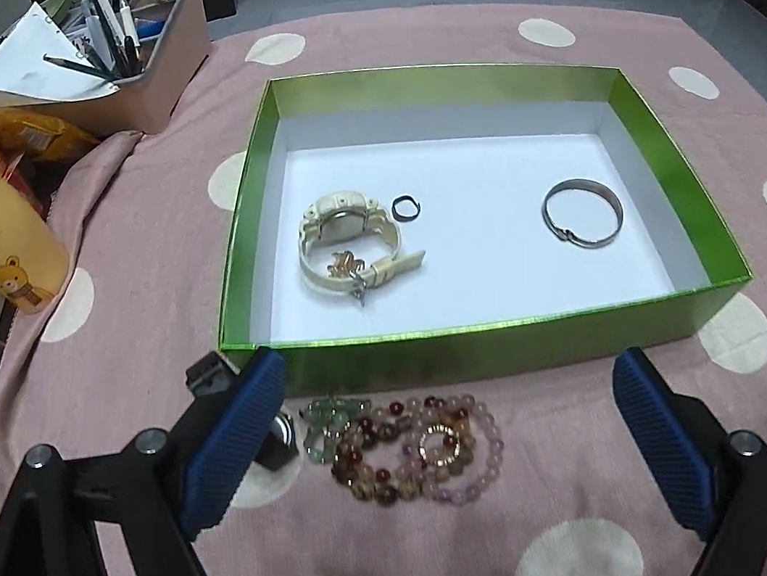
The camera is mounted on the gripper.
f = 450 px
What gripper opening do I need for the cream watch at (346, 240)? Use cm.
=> roughly 6.5 centimetres
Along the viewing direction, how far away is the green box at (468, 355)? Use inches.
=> roughly 8.1 inches
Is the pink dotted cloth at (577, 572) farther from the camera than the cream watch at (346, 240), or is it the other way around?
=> the cream watch
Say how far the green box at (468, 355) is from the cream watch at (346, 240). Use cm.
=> roughly 12.9 centimetres
